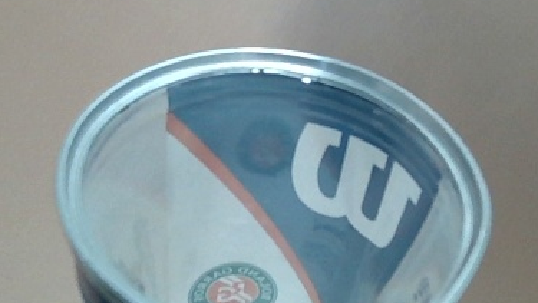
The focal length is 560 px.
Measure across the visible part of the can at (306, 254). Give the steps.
Real size ≈ 7.6 cm
Opposite edges: (73, 254), (481, 254)
Size in pixels = 481 − 73 = 408 px
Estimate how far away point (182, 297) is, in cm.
16.2
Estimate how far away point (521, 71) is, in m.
0.364
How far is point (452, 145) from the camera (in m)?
0.129
